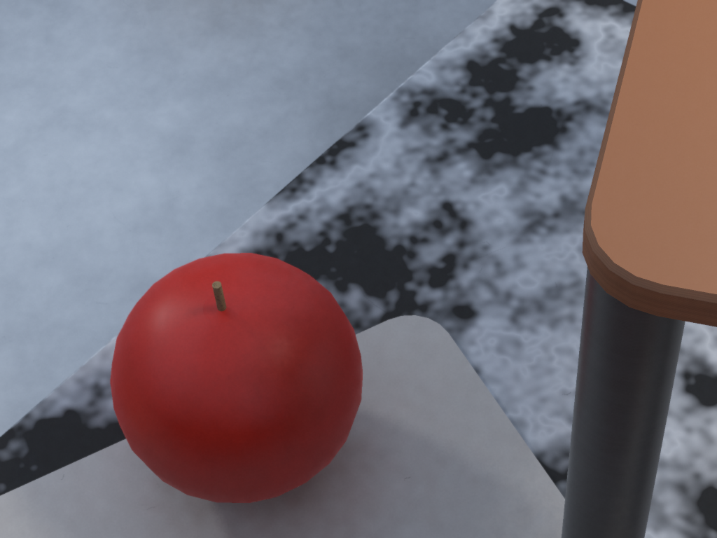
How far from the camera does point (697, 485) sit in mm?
433

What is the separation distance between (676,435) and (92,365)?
18.8cm

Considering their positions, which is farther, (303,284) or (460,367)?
(460,367)

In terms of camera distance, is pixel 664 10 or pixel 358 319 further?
pixel 358 319

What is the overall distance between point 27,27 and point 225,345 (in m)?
1.499

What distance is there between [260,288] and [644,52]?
0.168m

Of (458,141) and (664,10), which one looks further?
(458,141)

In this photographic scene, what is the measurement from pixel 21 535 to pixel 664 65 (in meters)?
0.262

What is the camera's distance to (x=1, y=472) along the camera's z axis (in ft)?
1.480

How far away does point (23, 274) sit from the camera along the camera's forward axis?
1.556 m

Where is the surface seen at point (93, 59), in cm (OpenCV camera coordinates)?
(-32.2, -25.4, 176.2)

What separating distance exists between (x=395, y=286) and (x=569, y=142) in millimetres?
89

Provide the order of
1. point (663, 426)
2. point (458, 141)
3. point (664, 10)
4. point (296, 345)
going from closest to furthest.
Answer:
point (664, 10) < point (663, 426) < point (296, 345) < point (458, 141)

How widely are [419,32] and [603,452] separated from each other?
4.909 feet

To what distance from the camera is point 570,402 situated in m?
0.454

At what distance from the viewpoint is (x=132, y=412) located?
401mm

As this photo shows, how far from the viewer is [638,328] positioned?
260mm

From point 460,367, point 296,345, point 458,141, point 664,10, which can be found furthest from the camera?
point 458,141

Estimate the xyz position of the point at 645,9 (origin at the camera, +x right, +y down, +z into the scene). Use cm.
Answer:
(5.3, -4.8, 26.9)

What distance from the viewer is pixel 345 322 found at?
416 mm

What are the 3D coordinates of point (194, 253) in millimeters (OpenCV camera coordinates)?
(-177, -17, 1560)

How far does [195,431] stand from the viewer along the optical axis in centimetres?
39.1

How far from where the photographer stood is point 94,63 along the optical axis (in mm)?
1758
